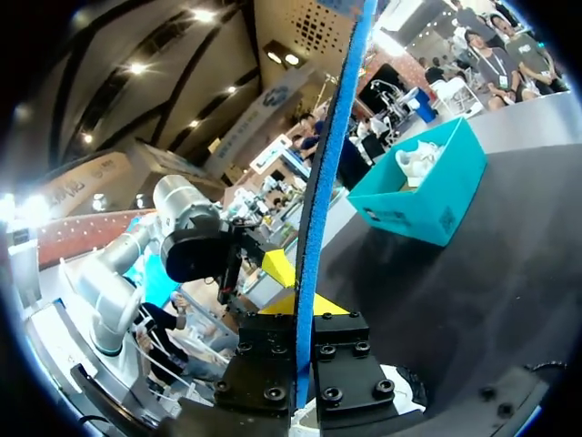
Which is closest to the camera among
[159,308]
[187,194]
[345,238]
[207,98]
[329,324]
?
[329,324]

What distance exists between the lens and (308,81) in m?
5.143

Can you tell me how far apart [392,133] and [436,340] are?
506.7 cm

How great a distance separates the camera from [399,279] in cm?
36.0

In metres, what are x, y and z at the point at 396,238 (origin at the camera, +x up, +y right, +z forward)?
(-0.041, 0.250, 0.479)

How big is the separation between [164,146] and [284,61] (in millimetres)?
4949

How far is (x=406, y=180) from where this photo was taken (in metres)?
0.658

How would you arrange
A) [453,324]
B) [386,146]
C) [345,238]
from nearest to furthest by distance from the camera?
1. [453,324]
2. [345,238]
3. [386,146]

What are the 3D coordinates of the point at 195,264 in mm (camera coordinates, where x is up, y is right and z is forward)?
(-51, -138, 210)

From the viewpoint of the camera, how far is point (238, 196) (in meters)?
1.619

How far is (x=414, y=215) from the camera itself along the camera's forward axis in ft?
1.106

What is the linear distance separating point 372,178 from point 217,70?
20.355 feet

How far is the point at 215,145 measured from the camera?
6129mm

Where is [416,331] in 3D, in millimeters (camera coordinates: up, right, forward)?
(-173, 180, 234)

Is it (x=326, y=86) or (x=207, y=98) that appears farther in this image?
(x=326, y=86)

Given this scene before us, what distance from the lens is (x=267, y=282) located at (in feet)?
4.361

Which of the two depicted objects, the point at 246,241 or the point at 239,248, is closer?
the point at 246,241

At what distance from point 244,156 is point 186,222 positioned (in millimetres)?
6822

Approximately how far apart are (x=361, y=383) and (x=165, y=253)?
0.749ft

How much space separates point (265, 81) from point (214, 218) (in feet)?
23.574

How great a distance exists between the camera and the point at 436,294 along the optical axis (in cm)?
25.4

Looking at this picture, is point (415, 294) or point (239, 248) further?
point (415, 294)

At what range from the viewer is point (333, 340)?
0.073 m
